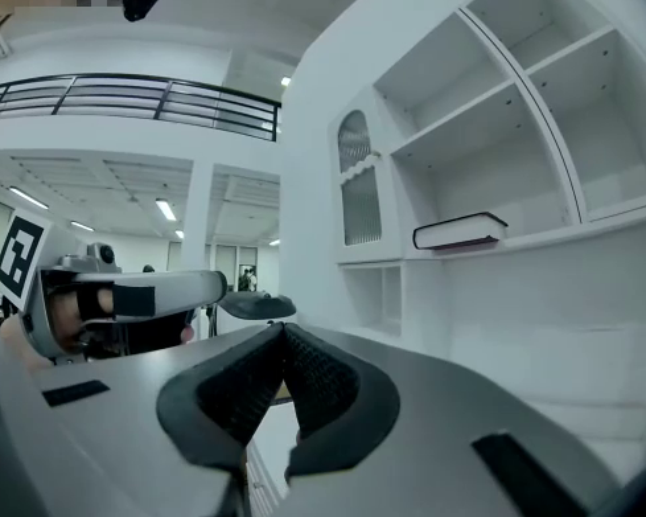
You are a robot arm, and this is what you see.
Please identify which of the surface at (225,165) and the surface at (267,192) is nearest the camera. The surface at (225,165).
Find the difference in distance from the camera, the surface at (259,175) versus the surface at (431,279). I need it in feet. 5 feet.
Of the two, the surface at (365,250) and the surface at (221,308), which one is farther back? The surface at (221,308).
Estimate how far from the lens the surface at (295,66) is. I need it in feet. 8 feet.
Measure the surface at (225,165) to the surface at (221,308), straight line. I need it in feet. 5 feet.
